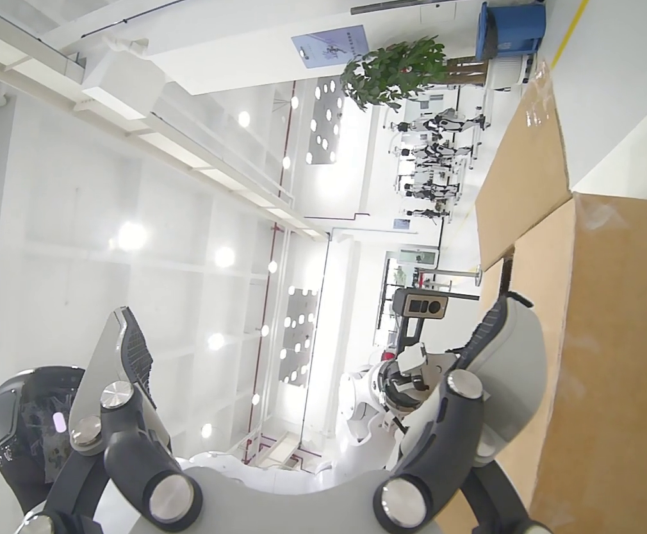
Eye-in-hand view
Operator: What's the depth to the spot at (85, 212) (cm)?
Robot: 456.6
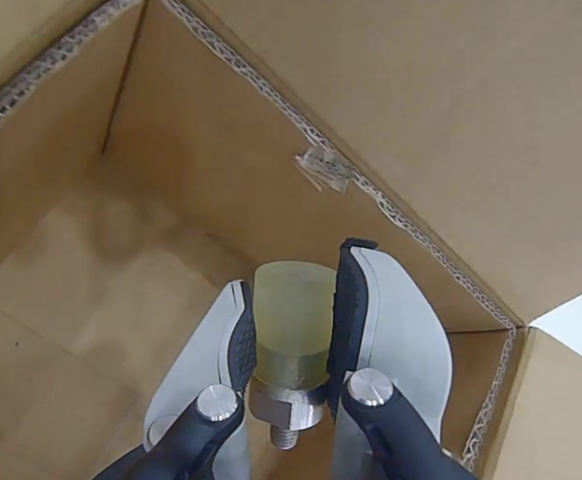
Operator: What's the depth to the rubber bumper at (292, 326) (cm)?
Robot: 11.9
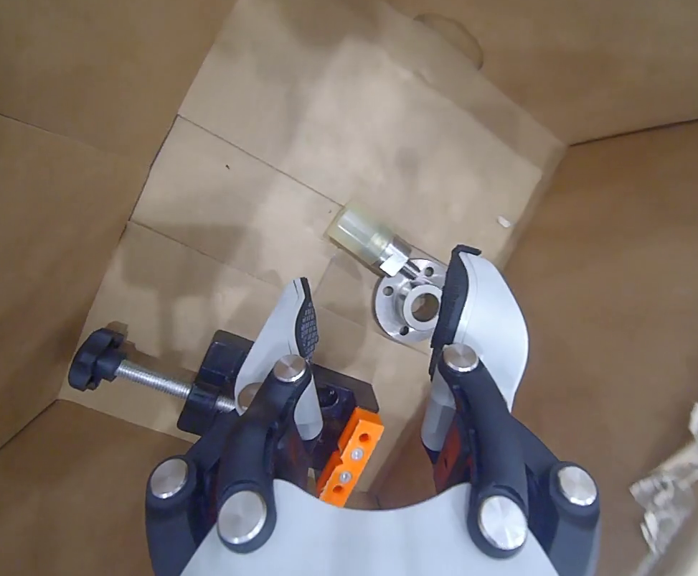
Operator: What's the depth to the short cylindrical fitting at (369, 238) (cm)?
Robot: 21.9
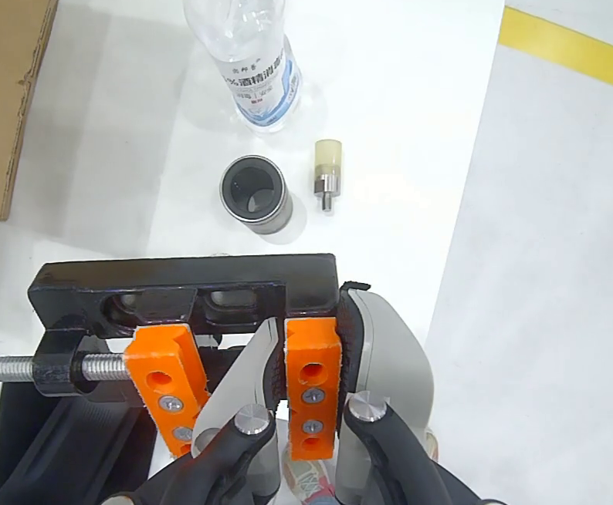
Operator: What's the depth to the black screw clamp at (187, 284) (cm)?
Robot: 11.8
